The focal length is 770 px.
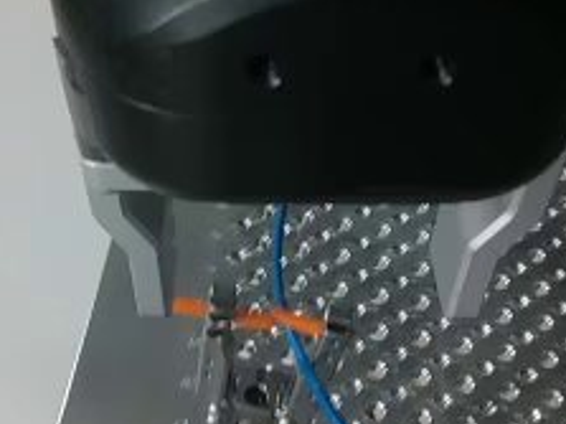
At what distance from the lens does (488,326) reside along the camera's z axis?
0.37 metres

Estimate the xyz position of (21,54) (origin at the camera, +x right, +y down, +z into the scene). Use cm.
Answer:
(-15.1, -9.1, 44.8)

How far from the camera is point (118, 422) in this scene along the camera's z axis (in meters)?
0.32

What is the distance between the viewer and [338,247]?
1.272 feet

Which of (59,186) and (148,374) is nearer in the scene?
(148,374)

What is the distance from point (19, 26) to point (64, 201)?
0.458 feet

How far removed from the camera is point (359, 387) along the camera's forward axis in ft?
1.13

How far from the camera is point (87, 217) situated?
38.2cm

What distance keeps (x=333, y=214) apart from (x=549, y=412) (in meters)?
0.14

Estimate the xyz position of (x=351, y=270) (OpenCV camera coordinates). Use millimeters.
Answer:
(34, 29, 380)

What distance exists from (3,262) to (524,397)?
248mm

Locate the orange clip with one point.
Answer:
(244,316)

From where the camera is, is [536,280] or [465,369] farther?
[536,280]

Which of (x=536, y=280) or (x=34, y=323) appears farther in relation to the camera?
(x=536, y=280)

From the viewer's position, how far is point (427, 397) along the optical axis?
1.123 ft

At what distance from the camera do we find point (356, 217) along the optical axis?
0.40 m

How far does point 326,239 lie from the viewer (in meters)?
0.39
